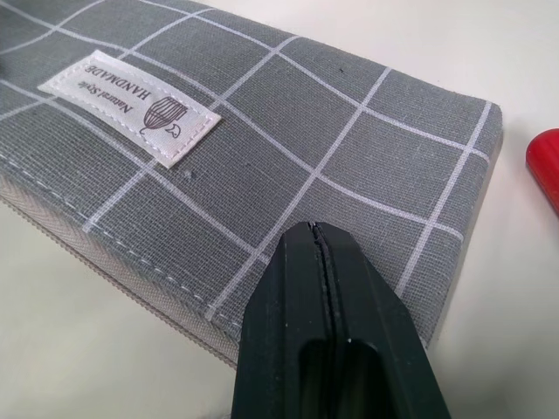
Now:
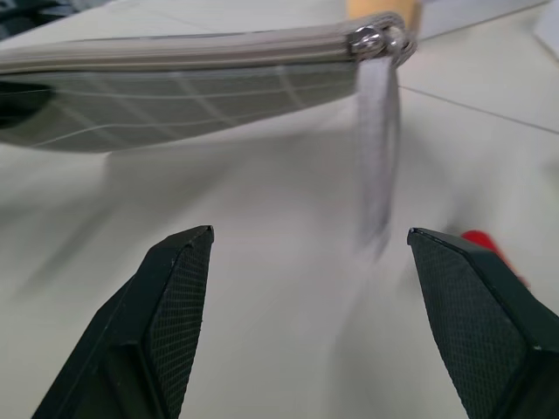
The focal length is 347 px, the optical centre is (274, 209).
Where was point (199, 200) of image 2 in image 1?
hidden
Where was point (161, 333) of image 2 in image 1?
on the gripper
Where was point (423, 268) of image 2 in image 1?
on the gripper
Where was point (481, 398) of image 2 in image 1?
on the gripper
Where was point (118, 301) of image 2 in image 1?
on the gripper
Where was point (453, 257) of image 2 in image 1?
on the gripper
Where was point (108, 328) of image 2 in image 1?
on the gripper
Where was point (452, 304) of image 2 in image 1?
on the gripper
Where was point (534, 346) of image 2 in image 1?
on the gripper
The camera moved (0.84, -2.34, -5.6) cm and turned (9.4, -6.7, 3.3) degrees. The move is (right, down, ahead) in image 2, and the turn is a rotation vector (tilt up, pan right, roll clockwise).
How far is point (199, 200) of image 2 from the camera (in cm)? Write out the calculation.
In image 1: hidden, so can't triangulate
Depth ≈ 21.4 cm
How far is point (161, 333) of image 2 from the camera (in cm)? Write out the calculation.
In image 1: it moves with the camera, so can't triangulate
Depth ≈ 6.2 cm
